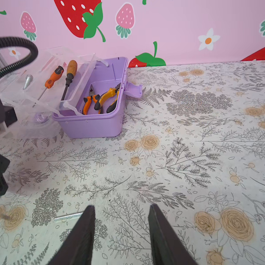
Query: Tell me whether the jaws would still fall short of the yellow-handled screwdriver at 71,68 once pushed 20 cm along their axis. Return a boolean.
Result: true
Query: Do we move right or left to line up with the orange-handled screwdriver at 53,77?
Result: left
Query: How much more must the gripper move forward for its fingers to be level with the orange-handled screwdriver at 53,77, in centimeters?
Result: about 37.7 cm
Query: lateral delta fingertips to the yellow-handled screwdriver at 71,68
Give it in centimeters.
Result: left: 13.7 cm
